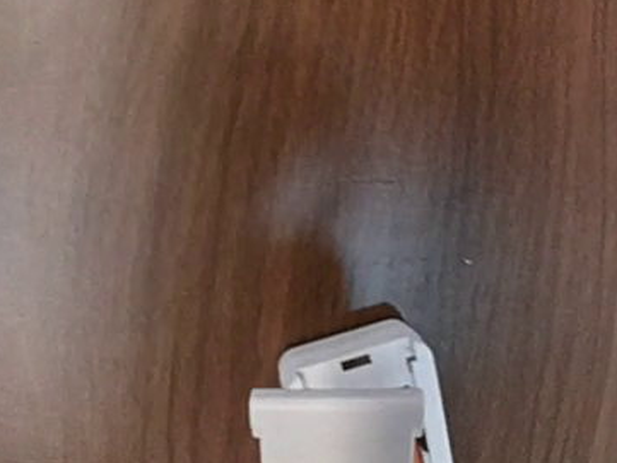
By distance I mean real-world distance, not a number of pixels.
What is the Euclidean distance between the spot at [141, 125] and the spot at [392, 70]? Roughly is fine.
0.06 meters
distance from camera to the spot at [552, 451]? Roughly is fine.
0.17 meters
What's the depth of the spot at [392, 70] in this frame? Roughly is fine.
0.14 meters
Is the spot at [250, 354] in excess of 0.2 meters from the lens?
no
Say the depth of the spot at [616, 45]. Roughly is fine.
0.15 meters
Find the depth of the spot at [199, 169]. Roughly is fine.
0.14 meters
What is the depth value of the spot at [332, 175]? Roughly is fine.
0.14 meters
